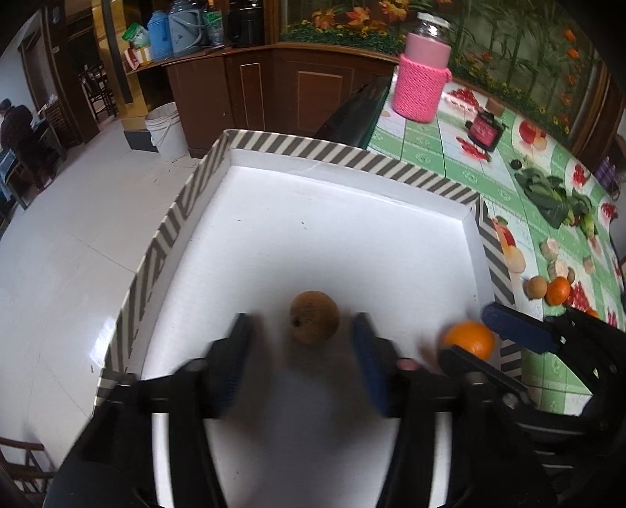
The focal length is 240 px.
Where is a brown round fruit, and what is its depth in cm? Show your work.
Position in the image: (313, 313)
Opposite edges: (314, 290), (314, 343)
Size in the image = 343 - 290 = 53 px
Actual size ≈ 2.7 cm
Distance from the camera = focal length * actual size / size in the image = 240 * 2.7 / 53 = 12.2 cm
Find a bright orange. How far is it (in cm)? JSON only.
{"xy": [470, 335], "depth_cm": 10.5}
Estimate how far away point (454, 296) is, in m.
0.149
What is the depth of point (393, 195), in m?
0.186
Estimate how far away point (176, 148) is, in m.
1.388
